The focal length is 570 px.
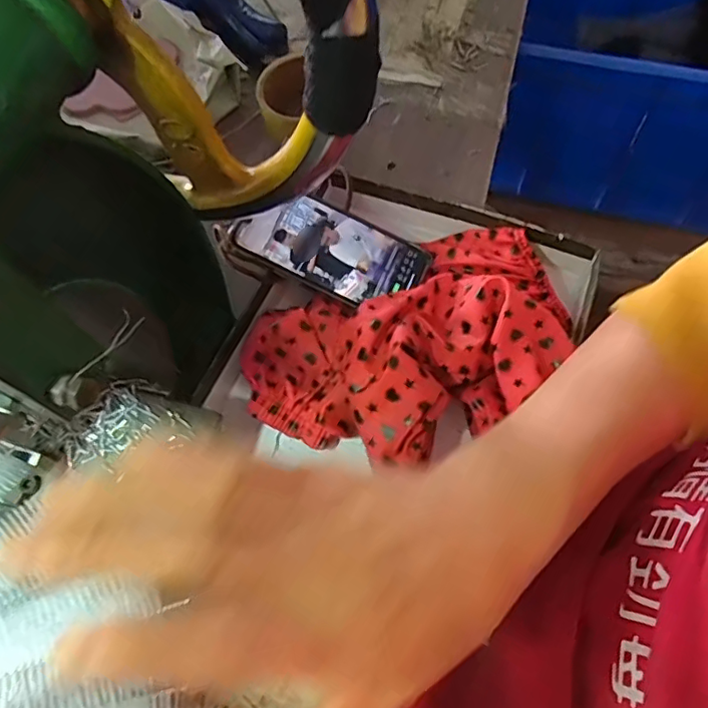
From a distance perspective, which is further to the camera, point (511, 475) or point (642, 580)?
point (642, 580)

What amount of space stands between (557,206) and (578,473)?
0.64 metres

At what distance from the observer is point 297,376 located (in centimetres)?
40.0

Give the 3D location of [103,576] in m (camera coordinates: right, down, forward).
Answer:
(-0.067, 0.060, 0.152)

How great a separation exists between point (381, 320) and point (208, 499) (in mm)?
215

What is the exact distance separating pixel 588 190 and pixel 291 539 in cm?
75.2

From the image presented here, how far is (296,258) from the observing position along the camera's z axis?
1.417ft

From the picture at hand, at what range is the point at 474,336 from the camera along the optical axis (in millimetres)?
382

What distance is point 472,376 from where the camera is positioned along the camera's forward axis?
1.257ft

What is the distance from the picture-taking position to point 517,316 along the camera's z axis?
374 mm

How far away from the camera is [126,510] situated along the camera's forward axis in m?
0.17

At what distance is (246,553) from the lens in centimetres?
17.0

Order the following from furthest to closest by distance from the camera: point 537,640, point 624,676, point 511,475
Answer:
1. point 537,640
2. point 624,676
3. point 511,475

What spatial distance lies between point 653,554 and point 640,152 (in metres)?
0.54

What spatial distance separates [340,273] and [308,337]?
0.201 feet

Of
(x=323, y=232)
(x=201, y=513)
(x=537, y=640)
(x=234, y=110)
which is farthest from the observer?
(x=234, y=110)

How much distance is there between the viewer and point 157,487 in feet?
0.57

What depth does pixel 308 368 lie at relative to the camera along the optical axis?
410 millimetres

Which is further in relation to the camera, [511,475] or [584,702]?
[584,702]

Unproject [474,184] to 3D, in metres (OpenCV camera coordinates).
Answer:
(0.107, -0.151, 0.503)

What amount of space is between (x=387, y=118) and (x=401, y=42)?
0.11 meters

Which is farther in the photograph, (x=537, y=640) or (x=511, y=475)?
(x=537, y=640)

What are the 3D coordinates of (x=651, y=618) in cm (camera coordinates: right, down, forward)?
(16.7, 14.8, 31.8)
